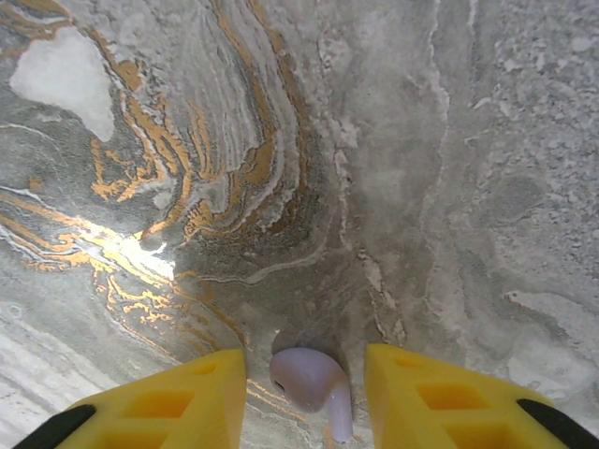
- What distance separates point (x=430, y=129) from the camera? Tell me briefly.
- Measured from the camera, point (x=430, y=129) is 7.6 cm away.
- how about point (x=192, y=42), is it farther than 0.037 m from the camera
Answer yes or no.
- Yes.
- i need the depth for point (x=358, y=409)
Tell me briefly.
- The depth of point (x=358, y=409) is 10.0 cm.
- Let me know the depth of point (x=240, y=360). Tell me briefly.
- Point (x=240, y=360) is at a depth of 8.7 cm.
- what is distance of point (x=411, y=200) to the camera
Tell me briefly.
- In this image, the depth of point (x=411, y=200) is roughly 8.1 cm.
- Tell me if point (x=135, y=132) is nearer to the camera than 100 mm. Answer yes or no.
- Yes.
